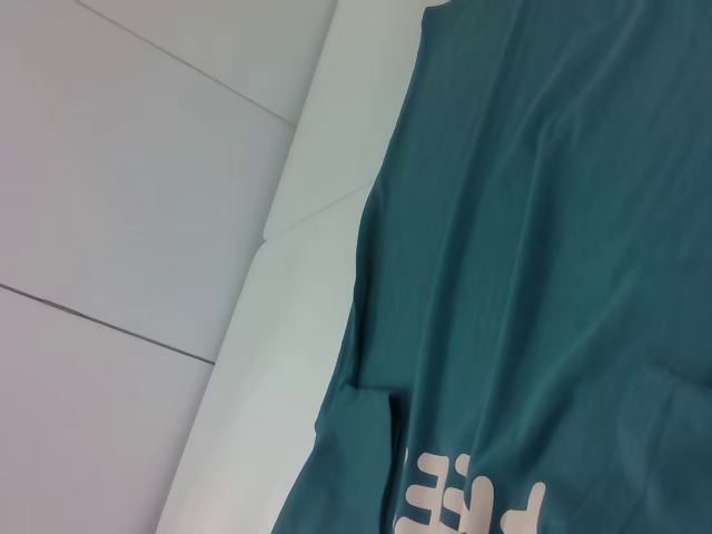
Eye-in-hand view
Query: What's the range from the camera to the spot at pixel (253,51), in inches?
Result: 41.4 inches
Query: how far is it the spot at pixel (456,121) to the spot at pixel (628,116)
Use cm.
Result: 20.1 centimetres
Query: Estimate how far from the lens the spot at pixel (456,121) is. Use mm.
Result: 586 millimetres
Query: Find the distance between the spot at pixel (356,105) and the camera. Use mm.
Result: 849 millimetres
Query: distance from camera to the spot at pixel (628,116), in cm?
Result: 40.3 centimetres
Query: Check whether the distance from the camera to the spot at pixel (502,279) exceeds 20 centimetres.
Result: yes
